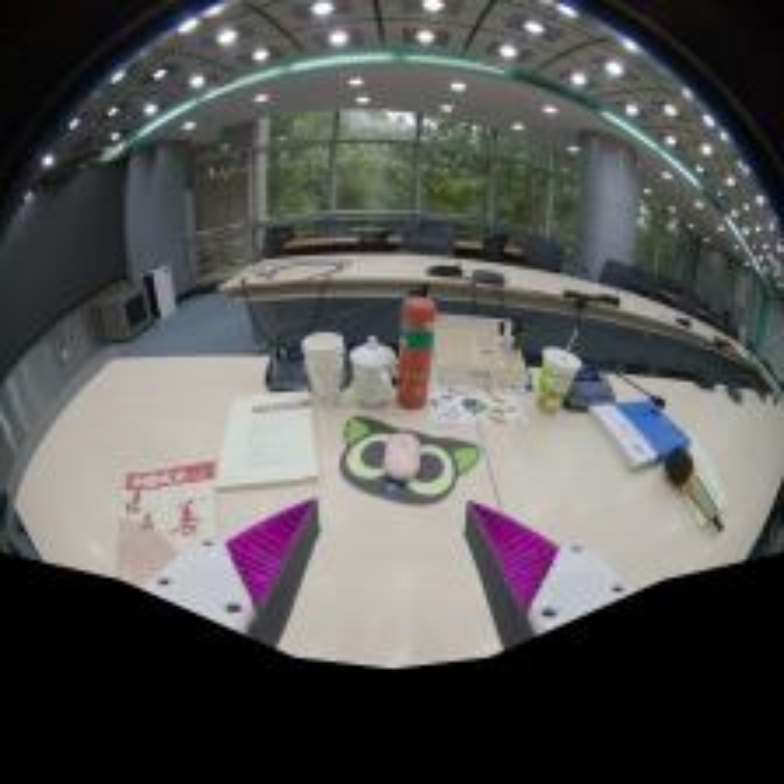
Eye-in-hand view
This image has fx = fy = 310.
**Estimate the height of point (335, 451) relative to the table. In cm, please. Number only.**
0.0

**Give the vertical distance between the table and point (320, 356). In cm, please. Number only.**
12.2

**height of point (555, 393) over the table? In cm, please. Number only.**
6.2

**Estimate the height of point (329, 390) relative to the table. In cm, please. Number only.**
4.3

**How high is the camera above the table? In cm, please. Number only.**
38.6

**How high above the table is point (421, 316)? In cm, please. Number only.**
19.9

